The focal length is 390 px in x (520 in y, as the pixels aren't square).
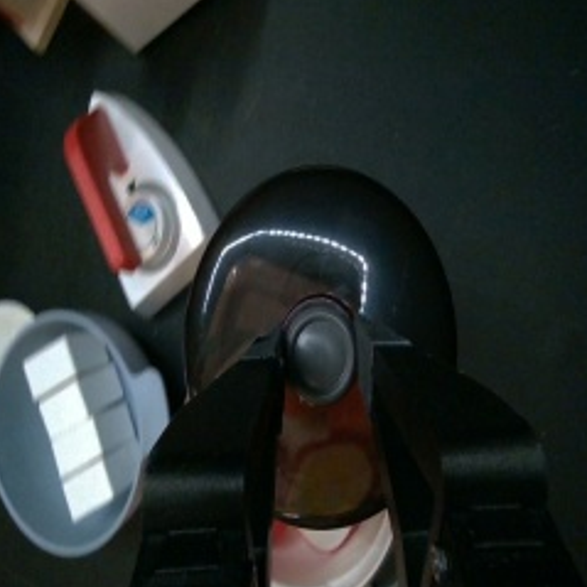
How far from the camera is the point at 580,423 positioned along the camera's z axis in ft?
0.78

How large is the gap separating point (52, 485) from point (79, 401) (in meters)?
0.07

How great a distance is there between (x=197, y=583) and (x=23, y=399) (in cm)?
30.5

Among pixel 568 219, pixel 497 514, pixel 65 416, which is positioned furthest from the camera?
pixel 65 416

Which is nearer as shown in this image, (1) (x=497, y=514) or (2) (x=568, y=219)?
(1) (x=497, y=514)

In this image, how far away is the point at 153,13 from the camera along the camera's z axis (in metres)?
0.29

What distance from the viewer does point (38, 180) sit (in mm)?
349

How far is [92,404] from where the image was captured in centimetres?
27.7

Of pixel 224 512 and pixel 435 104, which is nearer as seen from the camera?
pixel 224 512

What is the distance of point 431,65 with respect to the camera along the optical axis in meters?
0.26

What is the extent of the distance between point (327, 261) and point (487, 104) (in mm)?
176

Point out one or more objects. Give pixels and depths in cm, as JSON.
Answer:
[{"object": "pot lid", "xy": [293, 266], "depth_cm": 15.0}]

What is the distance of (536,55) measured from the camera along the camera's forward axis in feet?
0.80

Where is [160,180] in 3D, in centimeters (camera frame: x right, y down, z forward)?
(-9.6, -6.2, 28.1)

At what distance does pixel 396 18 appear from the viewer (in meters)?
0.27

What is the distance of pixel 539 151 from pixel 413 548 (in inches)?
8.84

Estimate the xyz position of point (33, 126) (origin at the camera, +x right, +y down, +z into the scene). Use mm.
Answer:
(-237, -114, 351)

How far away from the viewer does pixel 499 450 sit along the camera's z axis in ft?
0.23
